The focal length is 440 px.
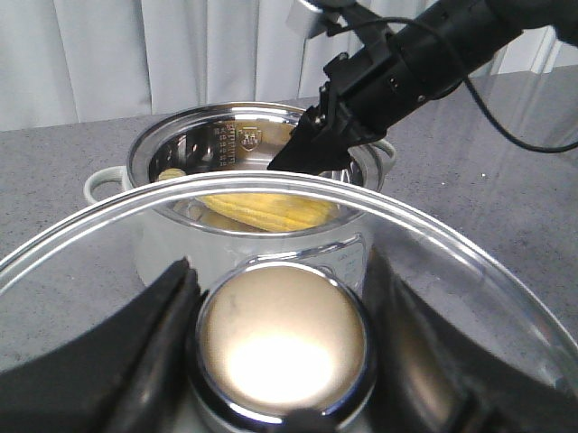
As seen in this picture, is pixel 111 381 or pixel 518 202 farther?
pixel 518 202

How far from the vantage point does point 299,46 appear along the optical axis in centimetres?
81.7

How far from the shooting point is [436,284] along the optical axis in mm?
481

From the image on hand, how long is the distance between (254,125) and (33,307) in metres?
0.287

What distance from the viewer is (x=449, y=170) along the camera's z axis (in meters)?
0.696

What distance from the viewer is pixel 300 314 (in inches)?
3.94

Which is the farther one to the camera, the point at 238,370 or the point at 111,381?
the point at 238,370

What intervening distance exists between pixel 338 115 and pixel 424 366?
0.932 ft

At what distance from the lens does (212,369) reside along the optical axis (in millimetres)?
90

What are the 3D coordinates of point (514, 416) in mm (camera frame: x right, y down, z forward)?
(31, 30, 61)

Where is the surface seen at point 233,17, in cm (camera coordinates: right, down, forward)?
(-9.3, -29.6, 73.5)

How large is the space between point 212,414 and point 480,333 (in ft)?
1.358

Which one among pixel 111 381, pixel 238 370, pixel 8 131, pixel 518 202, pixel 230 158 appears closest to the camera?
pixel 111 381

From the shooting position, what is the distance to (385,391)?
93 millimetres

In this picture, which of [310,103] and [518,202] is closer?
[518,202]

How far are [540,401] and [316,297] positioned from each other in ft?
0.163

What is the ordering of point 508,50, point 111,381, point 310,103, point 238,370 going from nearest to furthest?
point 111,381
point 238,370
point 310,103
point 508,50

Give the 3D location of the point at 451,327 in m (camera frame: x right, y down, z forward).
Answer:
(0.031, 0.025, 0.086)

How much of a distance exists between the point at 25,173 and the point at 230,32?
383 mm

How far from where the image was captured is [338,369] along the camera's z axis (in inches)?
3.57

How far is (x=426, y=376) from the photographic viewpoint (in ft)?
0.261

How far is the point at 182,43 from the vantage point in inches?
28.17

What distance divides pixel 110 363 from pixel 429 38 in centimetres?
30.3
